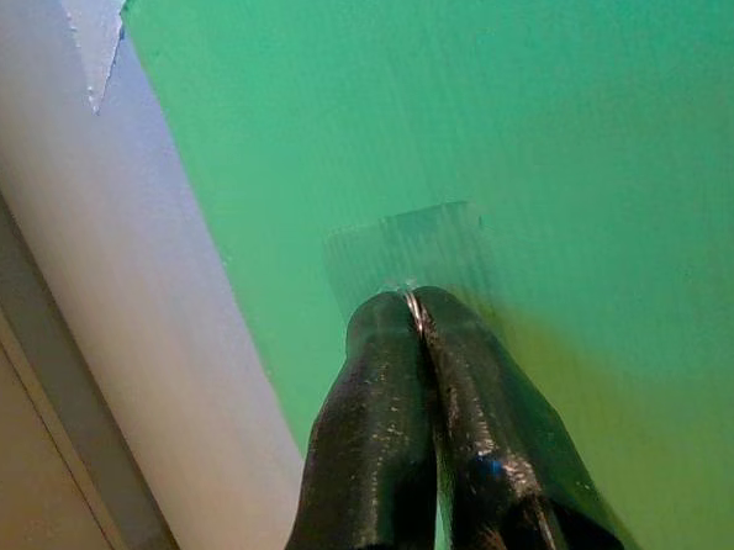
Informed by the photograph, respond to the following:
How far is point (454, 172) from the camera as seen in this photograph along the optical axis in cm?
9.5

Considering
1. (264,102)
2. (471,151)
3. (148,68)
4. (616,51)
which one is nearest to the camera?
(616,51)

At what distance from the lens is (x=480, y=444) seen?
63 millimetres

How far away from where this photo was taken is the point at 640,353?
0.085 metres

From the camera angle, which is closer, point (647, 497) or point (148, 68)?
point (647, 497)

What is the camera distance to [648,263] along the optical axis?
0.256 feet

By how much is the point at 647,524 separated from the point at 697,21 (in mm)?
90

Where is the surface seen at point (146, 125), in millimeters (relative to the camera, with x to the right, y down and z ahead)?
(-91, -62, 208)

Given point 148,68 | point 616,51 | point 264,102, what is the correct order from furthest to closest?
point 148,68 → point 264,102 → point 616,51

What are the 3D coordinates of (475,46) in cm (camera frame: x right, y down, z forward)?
(1.8, -3.8, 8.2)

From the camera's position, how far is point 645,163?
72 mm

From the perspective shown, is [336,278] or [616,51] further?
[336,278]

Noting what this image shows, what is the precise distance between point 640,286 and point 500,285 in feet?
0.084

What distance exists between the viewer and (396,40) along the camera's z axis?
9.1 cm

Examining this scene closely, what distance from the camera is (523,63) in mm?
78

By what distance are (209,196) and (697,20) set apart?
0.508 feet

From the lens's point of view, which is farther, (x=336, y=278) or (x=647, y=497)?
(x=336, y=278)

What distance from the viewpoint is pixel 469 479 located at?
6.2 centimetres

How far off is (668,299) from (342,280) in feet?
0.250

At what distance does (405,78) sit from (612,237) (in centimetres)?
4.7

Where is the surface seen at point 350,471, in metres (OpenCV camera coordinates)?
(-0.002, 0.023, 0.059)

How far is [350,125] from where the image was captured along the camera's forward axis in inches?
4.24

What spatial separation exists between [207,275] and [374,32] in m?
0.154
